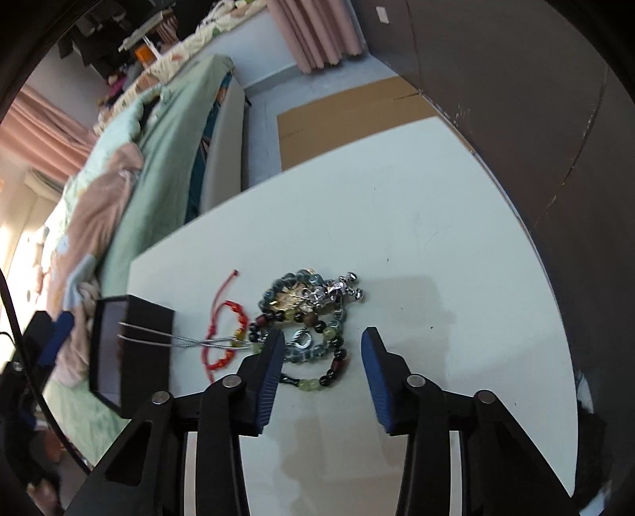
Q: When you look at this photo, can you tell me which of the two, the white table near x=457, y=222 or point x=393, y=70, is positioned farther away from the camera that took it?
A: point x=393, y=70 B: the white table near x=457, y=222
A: A
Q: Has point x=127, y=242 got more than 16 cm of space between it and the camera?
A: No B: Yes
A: B
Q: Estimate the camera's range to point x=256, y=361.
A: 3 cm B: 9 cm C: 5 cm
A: B
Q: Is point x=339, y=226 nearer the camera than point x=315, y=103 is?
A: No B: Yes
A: B
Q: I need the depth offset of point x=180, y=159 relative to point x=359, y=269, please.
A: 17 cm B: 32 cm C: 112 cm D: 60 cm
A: B
